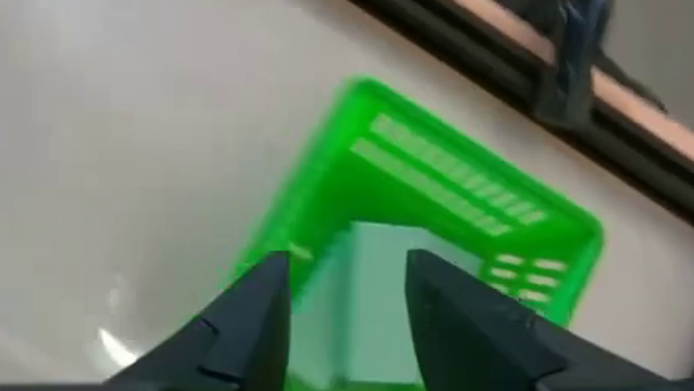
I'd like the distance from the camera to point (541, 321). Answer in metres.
approximately 0.075 meters
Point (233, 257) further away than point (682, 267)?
no
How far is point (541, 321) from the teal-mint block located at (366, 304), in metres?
approximately 0.145 meters
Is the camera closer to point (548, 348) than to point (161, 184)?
yes
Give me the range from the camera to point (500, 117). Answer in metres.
approximately 0.275 meters
